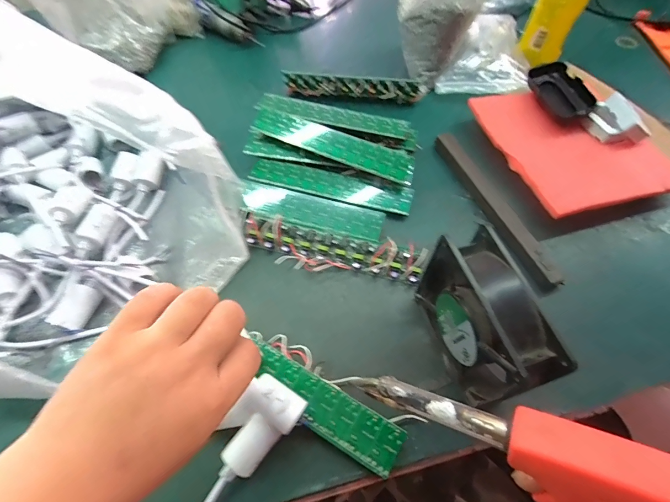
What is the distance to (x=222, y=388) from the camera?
0.20 meters

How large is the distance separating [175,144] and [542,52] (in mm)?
578

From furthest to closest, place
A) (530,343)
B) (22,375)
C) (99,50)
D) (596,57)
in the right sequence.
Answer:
(596,57), (99,50), (22,375), (530,343)

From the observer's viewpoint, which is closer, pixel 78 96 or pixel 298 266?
pixel 78 96

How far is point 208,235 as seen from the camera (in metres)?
0.40

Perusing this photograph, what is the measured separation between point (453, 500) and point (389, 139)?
43.3 centimetres

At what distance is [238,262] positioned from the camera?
38.8 centimetres

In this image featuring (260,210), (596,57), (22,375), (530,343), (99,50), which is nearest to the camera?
(530,343)

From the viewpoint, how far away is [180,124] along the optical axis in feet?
0.97

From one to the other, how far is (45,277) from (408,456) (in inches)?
15.76

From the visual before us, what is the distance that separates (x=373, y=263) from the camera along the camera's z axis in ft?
1.25

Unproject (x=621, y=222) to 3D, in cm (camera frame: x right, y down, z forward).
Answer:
(33.2, -3.4, 40.8)

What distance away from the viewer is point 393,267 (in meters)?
0.38

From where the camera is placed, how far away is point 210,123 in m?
0.79

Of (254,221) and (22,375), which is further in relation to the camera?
(254,221)

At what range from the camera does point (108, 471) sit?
16.6 cm

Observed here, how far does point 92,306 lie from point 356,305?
0.27 metres

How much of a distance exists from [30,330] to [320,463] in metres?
0.32

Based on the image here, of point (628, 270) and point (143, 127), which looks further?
point (628, 270)

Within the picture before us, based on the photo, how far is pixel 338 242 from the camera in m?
0.39

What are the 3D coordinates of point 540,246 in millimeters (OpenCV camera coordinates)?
(223, -4, 382)

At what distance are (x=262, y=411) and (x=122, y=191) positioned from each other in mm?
325

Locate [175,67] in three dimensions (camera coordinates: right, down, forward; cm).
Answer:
(-31.8, -36.5, 70.0)
